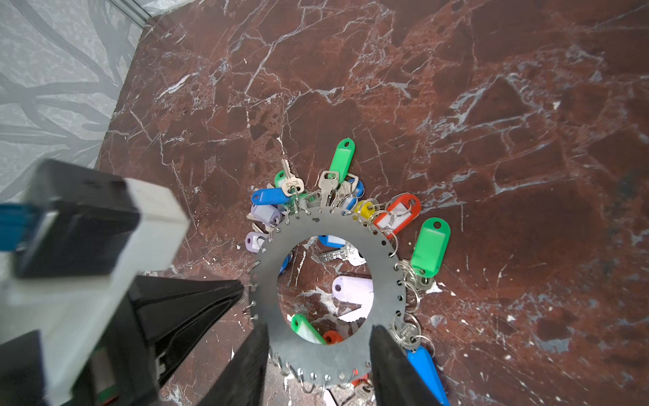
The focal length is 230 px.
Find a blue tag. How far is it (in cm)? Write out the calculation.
Location: (267, 196)
Endpoints: (251, 197), (286, 195)
Size in the image = sqrt((286 - 251)^2 + (197 - 195)^2) = 35 px
Physical size: about 4.0 cm
Distance from the camera = focal length * physical size / size in the image = 230 * 4.0 / 35 = 26.3 cm
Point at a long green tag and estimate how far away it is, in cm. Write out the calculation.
Location: (431, 244)
Endpoints: (421, 275), (440, 218)
Size in the image = sqrt((440 - 421)^2 + (275 - 218)^2) = 60 px
Physical size: about 4.9 cm
Distance from the camera = focal length * physical size / size in the image = 230 * 4.9 / 60 = 18.8 cm
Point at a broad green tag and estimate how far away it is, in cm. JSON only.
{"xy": [301, 324], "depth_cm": 21.8}
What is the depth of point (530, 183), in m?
0.176
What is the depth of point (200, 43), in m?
0.430
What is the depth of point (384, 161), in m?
0.230
